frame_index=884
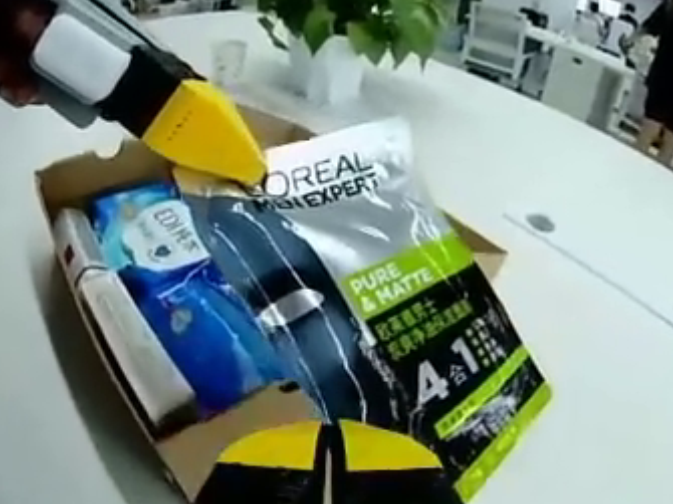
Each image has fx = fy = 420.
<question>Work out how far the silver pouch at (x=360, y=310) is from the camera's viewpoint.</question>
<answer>5.8 inches</answer>
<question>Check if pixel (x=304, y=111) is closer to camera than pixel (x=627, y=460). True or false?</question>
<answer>False</answer>
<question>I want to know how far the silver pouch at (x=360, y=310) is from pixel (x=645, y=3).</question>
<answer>279.2 inches</answer>
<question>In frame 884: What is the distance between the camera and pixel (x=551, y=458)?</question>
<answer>9.8 inches</answer>
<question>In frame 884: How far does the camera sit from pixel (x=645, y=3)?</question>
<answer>165.0 inches</answer>
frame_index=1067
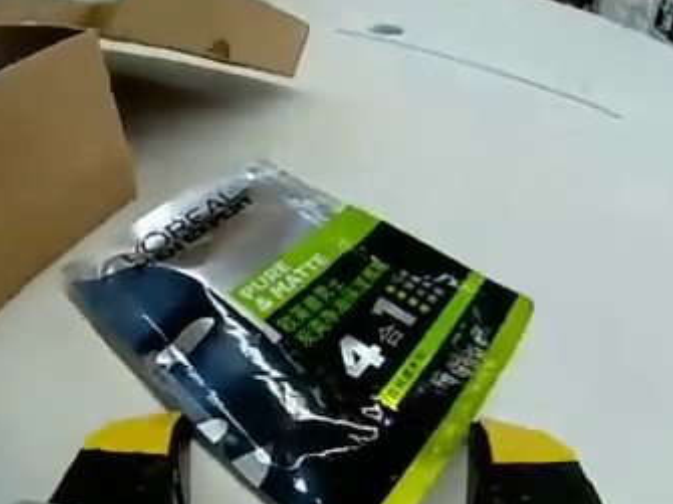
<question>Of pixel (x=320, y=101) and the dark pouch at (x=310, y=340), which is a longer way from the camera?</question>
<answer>Pixel (x=320, y=101)</answer>
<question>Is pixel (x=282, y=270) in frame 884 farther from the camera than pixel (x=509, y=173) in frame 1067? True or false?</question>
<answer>False</answer>
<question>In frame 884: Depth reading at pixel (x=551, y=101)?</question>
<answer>106.3 inches</answer>
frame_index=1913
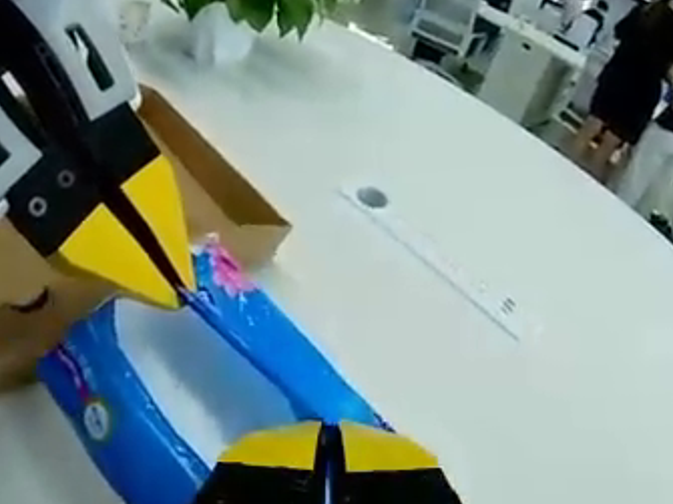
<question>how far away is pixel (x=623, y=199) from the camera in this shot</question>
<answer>83.7 inches</answer>
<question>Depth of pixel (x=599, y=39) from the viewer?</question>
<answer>160.2 inches</answer>
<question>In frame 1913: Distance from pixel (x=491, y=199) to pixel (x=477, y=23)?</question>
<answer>114.8 inches</answer>
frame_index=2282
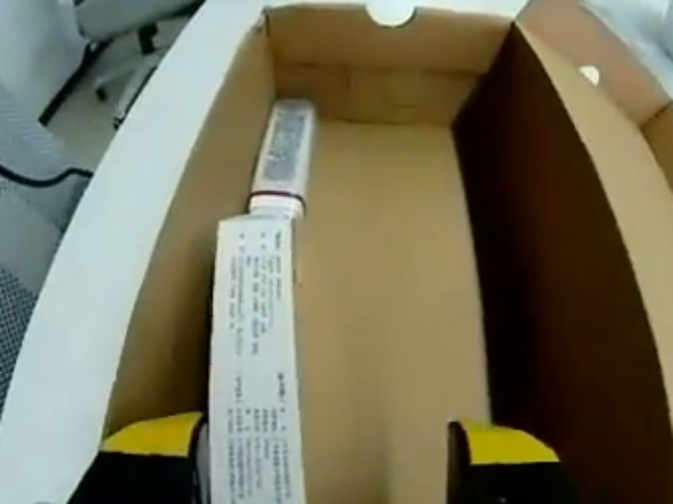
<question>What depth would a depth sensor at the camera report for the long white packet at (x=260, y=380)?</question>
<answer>4.9 inches</answer>
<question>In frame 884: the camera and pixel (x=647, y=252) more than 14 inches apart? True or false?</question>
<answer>True</answer>
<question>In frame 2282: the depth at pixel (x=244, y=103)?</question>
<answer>7.9 inches</answer>
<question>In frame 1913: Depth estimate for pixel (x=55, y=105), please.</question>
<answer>4.2 inches</answer>
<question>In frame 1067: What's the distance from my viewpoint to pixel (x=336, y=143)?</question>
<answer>9.5 inches</answer>
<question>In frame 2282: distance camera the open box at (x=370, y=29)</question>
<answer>8.9 inches</answer>
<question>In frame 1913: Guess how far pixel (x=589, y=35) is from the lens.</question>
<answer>160.4 inches</answer>
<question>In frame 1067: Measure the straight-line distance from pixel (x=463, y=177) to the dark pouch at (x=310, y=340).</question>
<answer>5.1 inches</answer>
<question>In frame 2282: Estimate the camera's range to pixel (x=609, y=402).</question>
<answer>4.6 inches</answer>
